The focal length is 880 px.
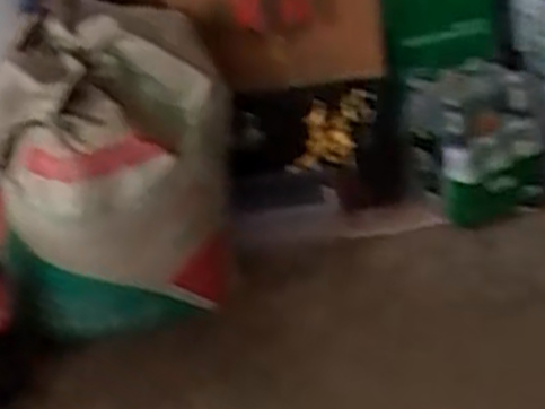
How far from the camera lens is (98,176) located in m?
1.17

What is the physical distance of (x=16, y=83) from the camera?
121.2 cm

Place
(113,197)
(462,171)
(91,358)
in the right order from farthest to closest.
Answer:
(462,171) → (91,358) → (113,197)

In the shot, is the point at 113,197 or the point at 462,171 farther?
the point at 462,171

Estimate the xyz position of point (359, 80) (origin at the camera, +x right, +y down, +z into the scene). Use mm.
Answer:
(134, -190, 1357)

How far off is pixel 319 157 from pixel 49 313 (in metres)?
0.54

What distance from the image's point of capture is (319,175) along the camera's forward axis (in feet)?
5.19

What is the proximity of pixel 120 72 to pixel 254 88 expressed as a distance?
260mm

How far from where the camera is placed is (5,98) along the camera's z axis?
48.41 inches

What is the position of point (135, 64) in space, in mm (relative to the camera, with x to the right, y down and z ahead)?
(-191, -195, 1233)

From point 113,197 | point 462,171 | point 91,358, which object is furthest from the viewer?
point 462,171

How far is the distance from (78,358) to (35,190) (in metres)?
0.28

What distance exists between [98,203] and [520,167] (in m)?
0.71

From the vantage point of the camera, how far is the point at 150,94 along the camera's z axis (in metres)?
1.26

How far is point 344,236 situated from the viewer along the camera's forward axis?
156.1 cm

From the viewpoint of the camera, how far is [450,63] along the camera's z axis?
1.26 meters

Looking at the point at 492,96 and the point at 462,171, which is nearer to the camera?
the point at 492,96

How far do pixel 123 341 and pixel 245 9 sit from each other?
1.778 feet

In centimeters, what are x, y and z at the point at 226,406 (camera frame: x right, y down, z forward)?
(-6.3, 27.4, 120.5)

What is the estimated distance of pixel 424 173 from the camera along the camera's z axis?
4.932ft

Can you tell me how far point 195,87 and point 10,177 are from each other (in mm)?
293

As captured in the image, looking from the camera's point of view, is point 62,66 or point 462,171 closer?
point 62,66

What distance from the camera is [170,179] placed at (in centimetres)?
127.7
